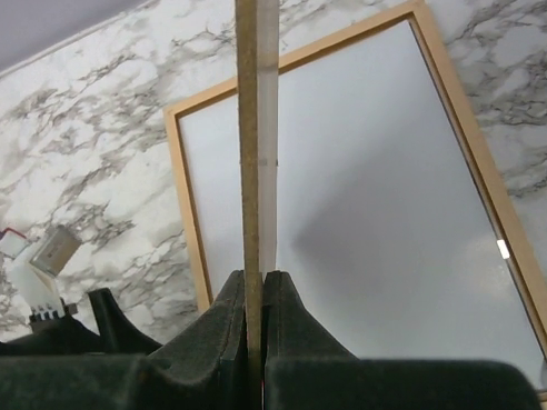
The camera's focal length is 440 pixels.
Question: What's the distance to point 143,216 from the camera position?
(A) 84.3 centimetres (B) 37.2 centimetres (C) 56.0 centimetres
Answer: (C)

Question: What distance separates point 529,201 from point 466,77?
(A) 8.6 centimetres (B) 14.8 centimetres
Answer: (B)

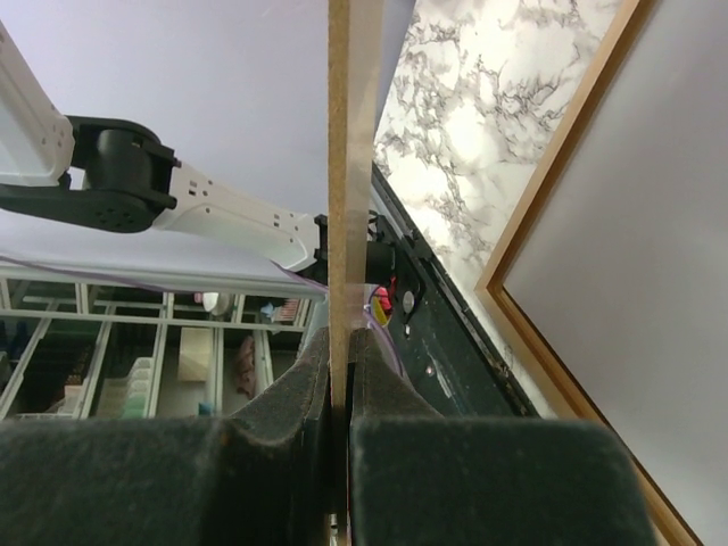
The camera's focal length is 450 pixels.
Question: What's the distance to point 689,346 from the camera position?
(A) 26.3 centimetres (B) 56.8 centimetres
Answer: (A)

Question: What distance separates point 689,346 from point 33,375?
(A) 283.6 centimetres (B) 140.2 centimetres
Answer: (A)

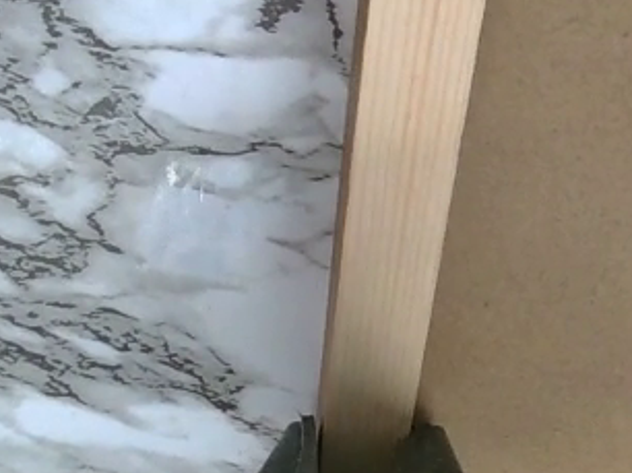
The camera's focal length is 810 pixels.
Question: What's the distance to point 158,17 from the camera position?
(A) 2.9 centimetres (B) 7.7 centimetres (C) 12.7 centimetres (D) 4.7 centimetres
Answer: (C)

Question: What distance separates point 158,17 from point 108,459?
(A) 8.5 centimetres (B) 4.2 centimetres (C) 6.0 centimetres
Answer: (A)

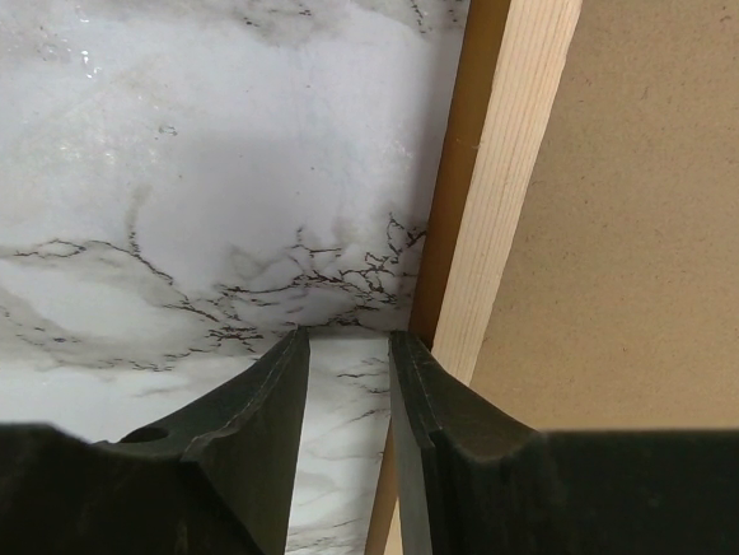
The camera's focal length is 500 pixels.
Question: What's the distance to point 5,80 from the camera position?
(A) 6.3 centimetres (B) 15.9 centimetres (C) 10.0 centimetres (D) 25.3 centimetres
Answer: (C)

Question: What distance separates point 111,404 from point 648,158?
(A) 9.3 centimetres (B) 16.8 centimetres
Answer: (B)

